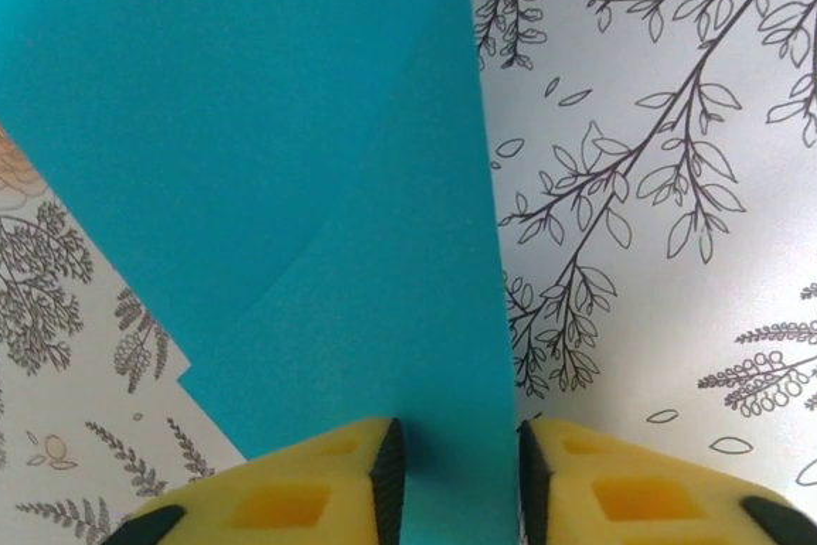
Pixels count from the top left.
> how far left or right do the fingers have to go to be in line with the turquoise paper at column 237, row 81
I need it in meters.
left: 0.045
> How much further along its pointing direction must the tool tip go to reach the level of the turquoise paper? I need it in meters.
0.044
